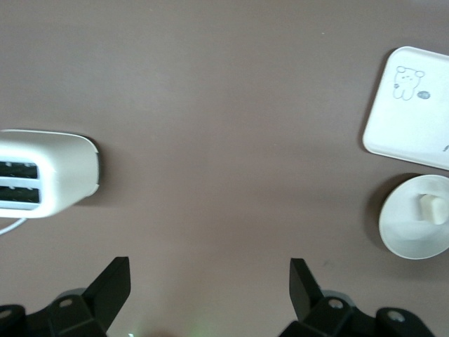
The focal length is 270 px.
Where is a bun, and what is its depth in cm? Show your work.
Pixel: (431, 208)
Endpoints: (433, 196), (433, 223)
Apparent span = 223 - 196 = 27 px
Real span ~ 5.9 cm
Depth = focal length * real span / apparent span = 270 * 5.9 / 27 = 59.0 cm
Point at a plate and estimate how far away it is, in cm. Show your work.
Pixel: (403, 229)
Endpoints: (413, 177), (413, 259)
Apparent span = 259 - 177 = 82 px
Real span ~ 19.2 cm
Depth = focal length * real span / apparent span = 270 * 19.2 / 82 = 63.2 cm
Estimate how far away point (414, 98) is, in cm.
56.7
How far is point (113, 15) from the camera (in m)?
0.530
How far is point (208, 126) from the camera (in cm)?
57.9
